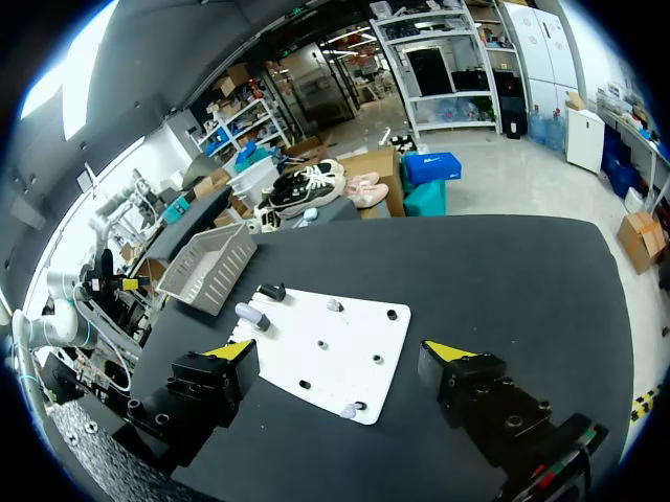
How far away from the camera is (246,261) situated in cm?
52.6

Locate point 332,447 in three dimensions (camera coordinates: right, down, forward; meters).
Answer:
(-0.009, 0.218, 0.193)

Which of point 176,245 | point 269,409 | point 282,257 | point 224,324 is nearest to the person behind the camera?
point 269,409

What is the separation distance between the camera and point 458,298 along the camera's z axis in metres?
0.258

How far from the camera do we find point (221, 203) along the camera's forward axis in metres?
1.353

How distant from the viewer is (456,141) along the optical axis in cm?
208.2

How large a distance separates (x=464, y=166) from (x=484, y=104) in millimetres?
1240

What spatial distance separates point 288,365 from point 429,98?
2.987 meters

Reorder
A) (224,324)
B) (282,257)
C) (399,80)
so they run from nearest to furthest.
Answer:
(224,324) → (282,257) → (399,80)

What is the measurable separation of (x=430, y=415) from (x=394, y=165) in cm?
116.7

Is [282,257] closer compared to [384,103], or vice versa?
[282,257]

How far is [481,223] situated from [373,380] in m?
0.302

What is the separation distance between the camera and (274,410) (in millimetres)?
250

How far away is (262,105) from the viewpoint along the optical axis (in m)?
2.773

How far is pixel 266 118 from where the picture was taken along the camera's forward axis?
285.6 cm

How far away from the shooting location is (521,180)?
1301mm

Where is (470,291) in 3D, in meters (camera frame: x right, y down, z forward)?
(0.175, 0.038, 0.256)

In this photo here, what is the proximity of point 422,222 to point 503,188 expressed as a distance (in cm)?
159.1

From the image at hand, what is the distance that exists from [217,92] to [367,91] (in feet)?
11.096

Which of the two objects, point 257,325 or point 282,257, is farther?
point 282,257

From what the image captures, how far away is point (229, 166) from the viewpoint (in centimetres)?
244.8

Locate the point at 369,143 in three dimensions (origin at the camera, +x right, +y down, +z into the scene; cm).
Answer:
(41.9, -169.8, 281.2)

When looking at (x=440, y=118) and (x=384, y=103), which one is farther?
(x=384, y=103)
